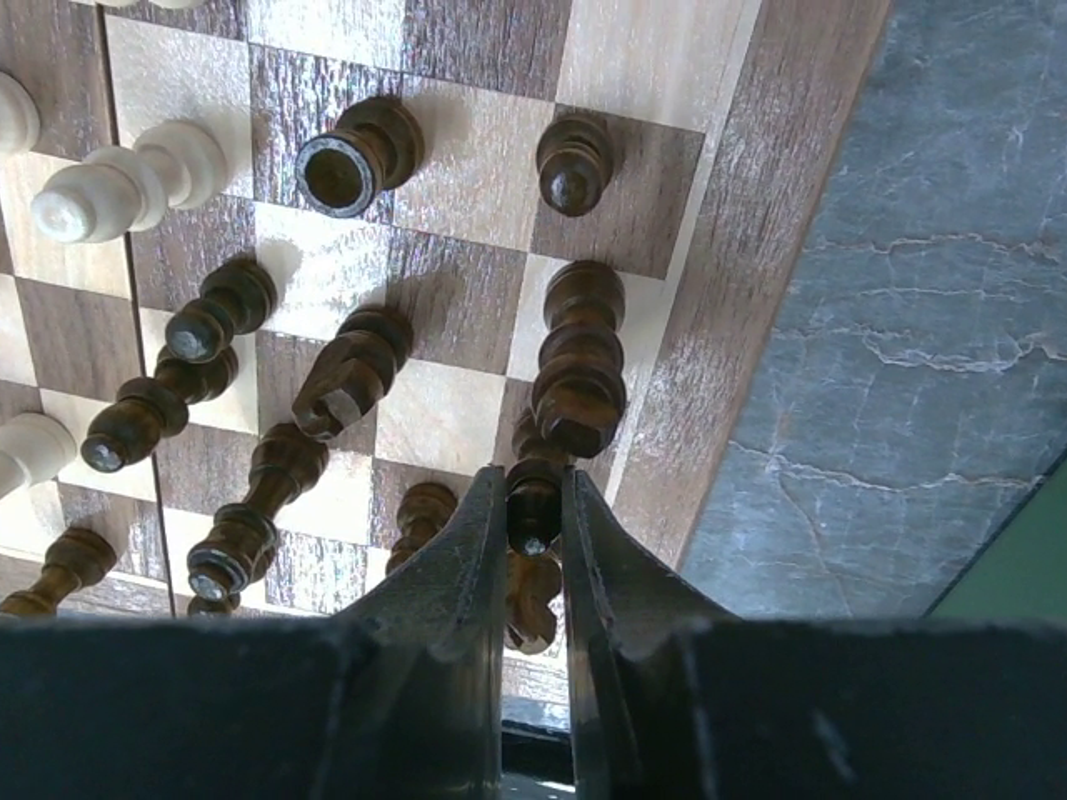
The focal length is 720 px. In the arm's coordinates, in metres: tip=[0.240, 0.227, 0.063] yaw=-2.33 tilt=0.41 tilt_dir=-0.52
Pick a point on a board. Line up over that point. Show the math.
Board: at (717, 82)
Where the gripper would land: (546, 430)
Gap right in the image ~ 0.032 m
Gap up in the image ~ 0.075 m
Image right, in the arm's axes = (cos(yaw), sin(yaw)) = (cos(-2.33), sin(-2.33)) = (-0.688, -0.725)
Image up, in the arm's axes = (-sin(yaw), cos(yaw)) = (0.725, -0.688)
Move = gap right * image right + gap up * image up = 0.032 * (-0.688, -0.725) + 0.075 * (0.725, -0.688) = (0.032, -0.075) m
Target = tip + move = (0.240, 0.227) + (0.032, -0.075) = (0.272, 0.152) m
Distance to move = sqrt(0.032**2 + (-0.075)**2) = 0.082 m
Lined up before moving (within 0.02 m)? 0.082 >= 0.02, so no
